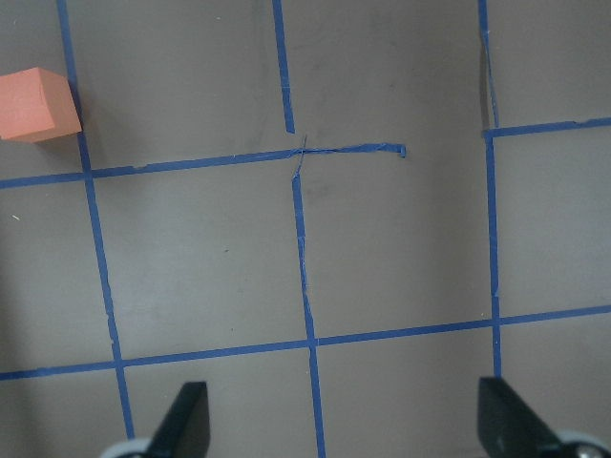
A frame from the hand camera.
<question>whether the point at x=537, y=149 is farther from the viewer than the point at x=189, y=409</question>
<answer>yep</answer>
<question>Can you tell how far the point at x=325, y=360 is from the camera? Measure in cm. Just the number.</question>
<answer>56.7</answer>
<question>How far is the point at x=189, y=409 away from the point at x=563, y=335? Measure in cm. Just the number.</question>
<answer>58.5</answer>
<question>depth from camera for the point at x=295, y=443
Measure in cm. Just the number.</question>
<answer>58.3</answer>
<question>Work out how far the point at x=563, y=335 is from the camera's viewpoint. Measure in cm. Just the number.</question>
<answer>57.3</answer>
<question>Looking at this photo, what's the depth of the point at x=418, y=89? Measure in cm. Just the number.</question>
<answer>52.2</answer>
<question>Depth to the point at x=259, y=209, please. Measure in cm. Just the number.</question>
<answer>53.6</answer>
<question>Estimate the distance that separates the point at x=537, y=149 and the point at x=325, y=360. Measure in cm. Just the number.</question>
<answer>37.0</answer>
